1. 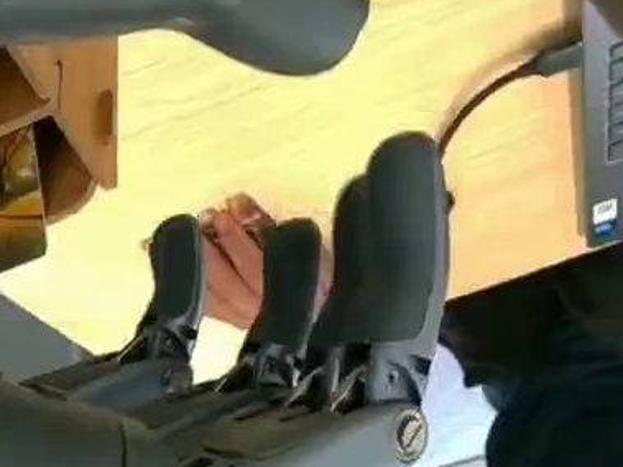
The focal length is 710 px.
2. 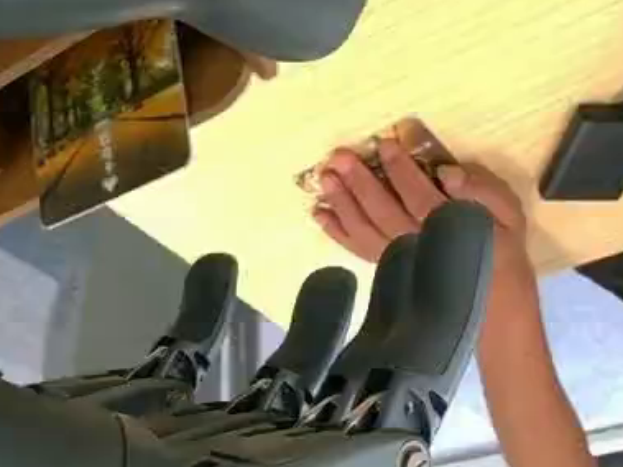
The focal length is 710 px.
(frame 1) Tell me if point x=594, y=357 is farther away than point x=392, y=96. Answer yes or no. Yes.
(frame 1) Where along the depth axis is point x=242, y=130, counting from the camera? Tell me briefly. Close to 15.7 inches.
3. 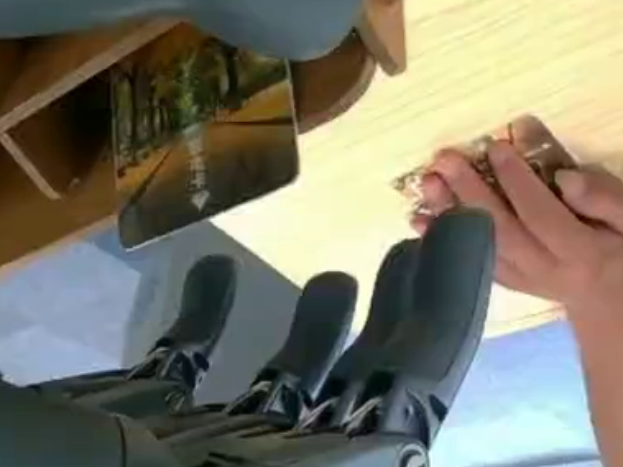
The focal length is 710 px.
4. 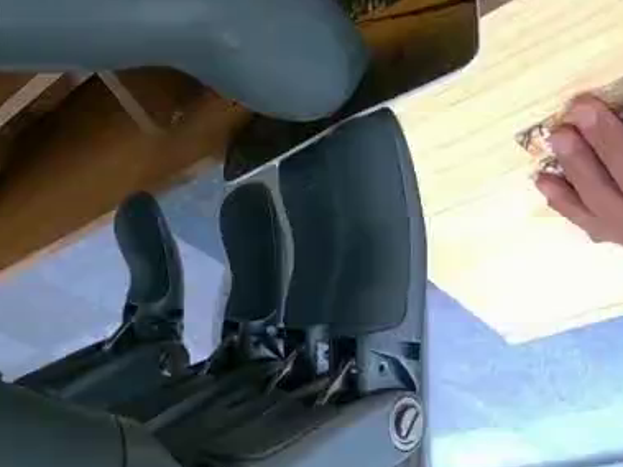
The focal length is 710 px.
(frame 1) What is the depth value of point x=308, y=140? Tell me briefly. 16.4 inches, roughly.
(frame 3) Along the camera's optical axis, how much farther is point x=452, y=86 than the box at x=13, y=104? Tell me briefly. Point x=452, y=86 is 5.8 inches farther back.
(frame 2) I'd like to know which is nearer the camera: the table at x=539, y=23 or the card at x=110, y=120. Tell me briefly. Going with the card.
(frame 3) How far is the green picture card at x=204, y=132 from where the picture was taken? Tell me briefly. 6.4 inches.
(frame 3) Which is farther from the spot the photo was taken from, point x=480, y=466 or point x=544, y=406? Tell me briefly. Looks like point x=480, y=466.
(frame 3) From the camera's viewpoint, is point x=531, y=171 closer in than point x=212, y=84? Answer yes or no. No.
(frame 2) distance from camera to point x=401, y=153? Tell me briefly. It's about 15.5 inches away.
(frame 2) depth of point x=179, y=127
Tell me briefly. Depth: 7.1 inches.
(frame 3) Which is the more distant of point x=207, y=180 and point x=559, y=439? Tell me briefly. The more distant is point x=559, y=439.
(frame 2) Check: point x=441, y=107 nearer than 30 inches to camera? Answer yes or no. Yes.
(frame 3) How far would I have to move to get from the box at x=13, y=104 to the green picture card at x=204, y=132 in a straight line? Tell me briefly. About 2.0 inches, straight-line.
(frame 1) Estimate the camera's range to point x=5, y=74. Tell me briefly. 9.1 inches from the camera.
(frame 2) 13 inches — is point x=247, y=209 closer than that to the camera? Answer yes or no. No.
